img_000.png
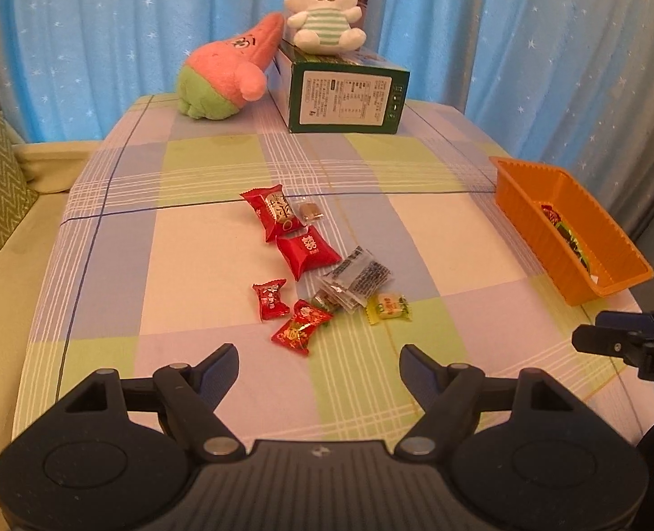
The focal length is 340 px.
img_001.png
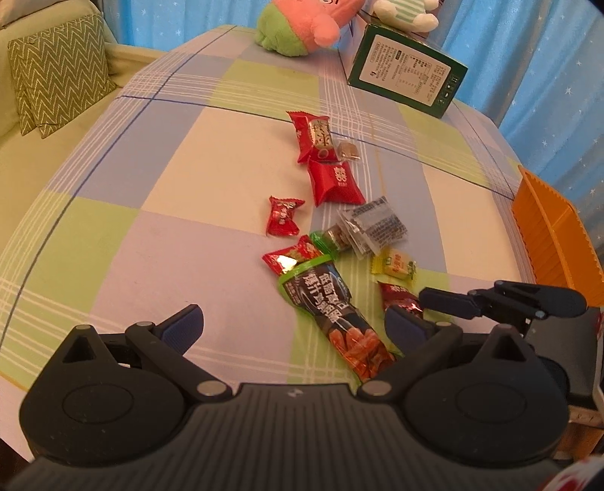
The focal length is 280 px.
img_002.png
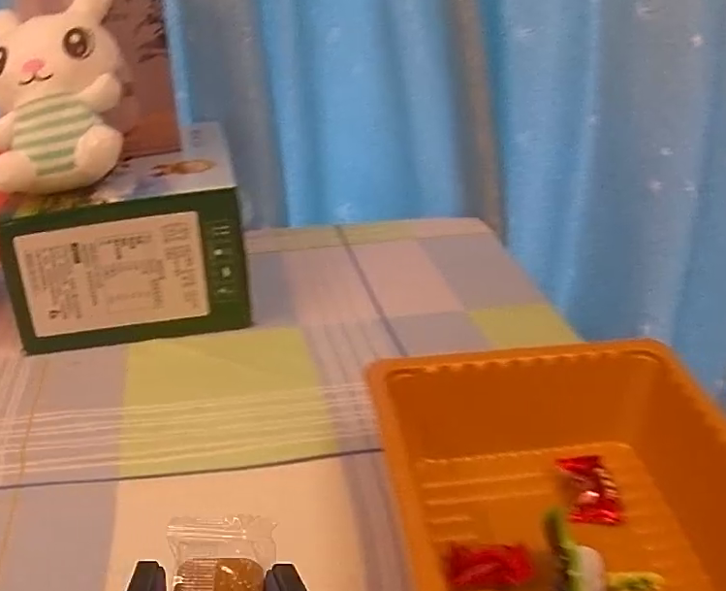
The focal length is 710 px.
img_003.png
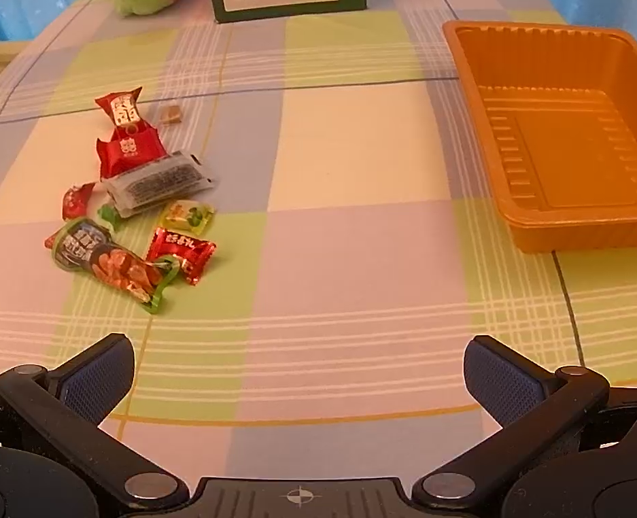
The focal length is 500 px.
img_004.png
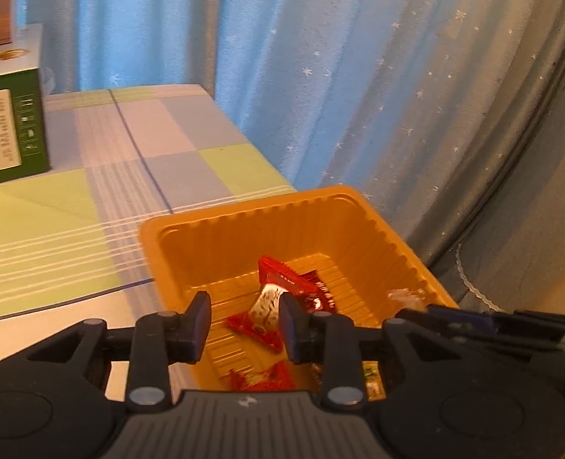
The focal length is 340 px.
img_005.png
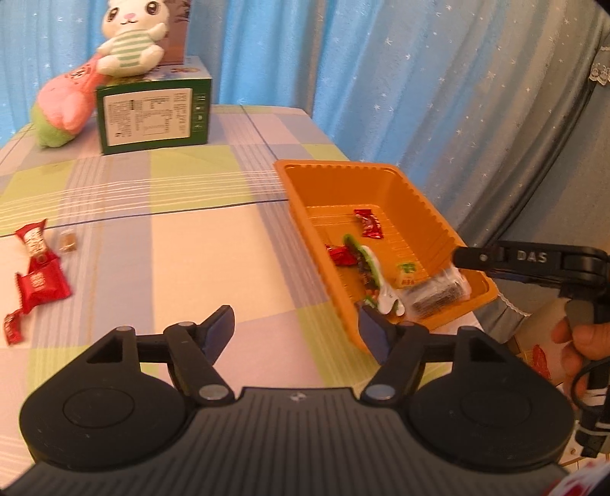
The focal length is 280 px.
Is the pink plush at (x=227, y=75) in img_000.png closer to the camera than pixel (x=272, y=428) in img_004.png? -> no
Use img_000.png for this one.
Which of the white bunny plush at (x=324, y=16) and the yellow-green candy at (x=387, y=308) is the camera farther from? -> the white bunny plush
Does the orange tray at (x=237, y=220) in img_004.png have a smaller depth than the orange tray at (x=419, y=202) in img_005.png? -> yes
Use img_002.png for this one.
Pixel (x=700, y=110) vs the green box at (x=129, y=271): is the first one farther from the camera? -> yes
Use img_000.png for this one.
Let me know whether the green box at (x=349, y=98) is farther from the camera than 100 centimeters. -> no
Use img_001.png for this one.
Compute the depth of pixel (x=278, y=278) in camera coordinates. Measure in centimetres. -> 19.7 centimeters
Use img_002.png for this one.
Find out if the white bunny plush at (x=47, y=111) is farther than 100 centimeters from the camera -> no
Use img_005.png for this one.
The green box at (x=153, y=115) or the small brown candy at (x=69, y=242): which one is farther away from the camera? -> the green box
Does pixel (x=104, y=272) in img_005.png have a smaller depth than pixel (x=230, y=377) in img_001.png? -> no
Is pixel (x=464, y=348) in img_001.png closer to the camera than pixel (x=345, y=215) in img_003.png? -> yes
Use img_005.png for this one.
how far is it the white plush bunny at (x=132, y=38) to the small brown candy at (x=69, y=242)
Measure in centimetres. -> 33.3 centimeters
